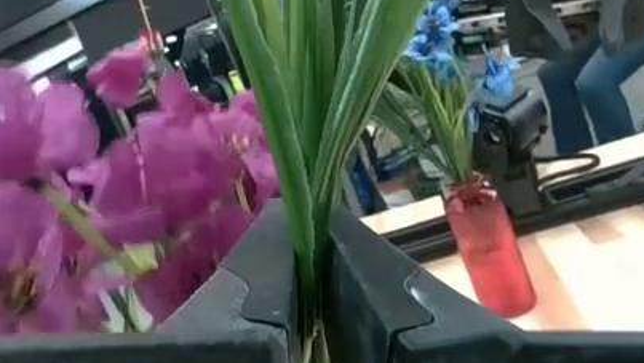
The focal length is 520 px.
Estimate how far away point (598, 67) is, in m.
2.148
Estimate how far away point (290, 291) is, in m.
0.069
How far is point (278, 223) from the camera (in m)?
0.095
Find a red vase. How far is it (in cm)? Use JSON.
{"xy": [475, 211], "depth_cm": 46.4}
